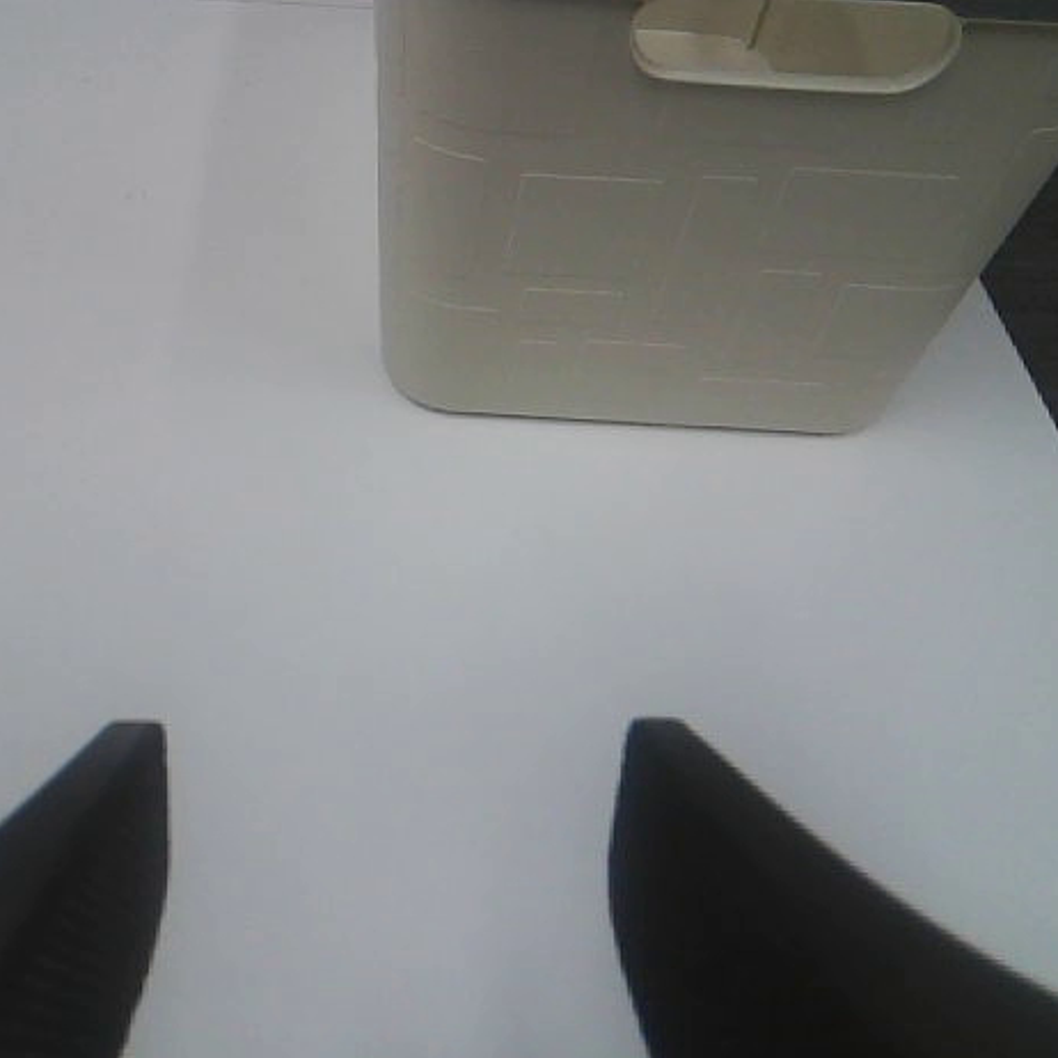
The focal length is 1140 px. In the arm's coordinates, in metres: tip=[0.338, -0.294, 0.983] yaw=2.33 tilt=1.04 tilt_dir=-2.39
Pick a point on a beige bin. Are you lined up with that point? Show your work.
Beige bin: at (690, 216)
Going straight down, the gripper lands: below the picture
Offset right in the picture ≈ 0.100 m
Offset up in the picture ≈ 0.245 m
Picture right, in the arm's axes = (cos(yaw), sin(yaw)) = (cos(2.33), sin(2.33)) = (-0.688, 0.725)
Picture up, in the arm's axes = (-sin(yaw), cos(yaw)) = (-0.725, -0.688)
Move = offset right * picture right + offset up * picture up = 0.100 * (-0.688, 0.725) + 0.245 * (-0.725, -0.688) = (-0.246, -0.096) m
Target = tip + move = (0.338, -0.294) + (-0.246, -0.096) = (0.092, -0.390) m
Distance to move = sqrt((-0.246)^2 + (-0.096)^2) = 0.264 m
Lined up (within 0.02 m)? 0.264 >= 0.02, so no
